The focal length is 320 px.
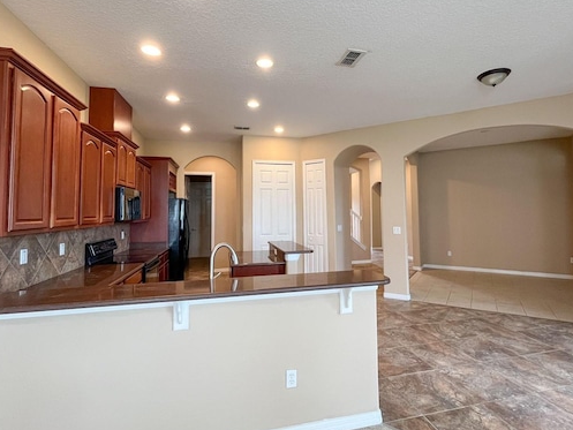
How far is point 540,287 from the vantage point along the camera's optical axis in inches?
226

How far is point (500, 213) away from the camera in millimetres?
6923

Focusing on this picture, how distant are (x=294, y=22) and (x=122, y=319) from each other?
2.33m

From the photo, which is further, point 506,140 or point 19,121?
point 506,140

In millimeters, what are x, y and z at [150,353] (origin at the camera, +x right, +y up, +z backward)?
(-770, -781, -1903)

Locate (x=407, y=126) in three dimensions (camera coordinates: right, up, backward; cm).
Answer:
(195, 144, -497)

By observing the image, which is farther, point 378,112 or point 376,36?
point 378,112

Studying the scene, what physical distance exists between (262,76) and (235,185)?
4.80 meters

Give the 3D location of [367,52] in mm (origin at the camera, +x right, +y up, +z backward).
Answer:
(743, 1495, -2806)

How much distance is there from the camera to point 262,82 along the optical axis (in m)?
3.50

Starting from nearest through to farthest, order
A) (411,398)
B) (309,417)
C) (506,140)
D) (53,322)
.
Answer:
(53,322)
(309,417)
(411,398)
(506,140)

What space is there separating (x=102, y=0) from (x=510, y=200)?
7.82 m

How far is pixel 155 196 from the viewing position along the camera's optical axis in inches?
217

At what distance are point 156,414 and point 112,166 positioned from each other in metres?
2.54

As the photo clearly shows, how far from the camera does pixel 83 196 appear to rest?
2.81 metres

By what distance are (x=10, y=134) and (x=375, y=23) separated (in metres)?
2.52

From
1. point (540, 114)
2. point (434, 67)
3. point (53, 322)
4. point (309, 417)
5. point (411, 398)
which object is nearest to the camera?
point (53, 322)

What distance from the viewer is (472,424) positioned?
2209 millimetres

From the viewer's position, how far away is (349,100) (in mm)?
4101

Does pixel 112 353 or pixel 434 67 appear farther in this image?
pixel 434 67

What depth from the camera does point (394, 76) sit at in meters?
3.34

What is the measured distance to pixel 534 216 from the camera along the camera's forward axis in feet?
21.6

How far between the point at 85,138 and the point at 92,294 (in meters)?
1.64
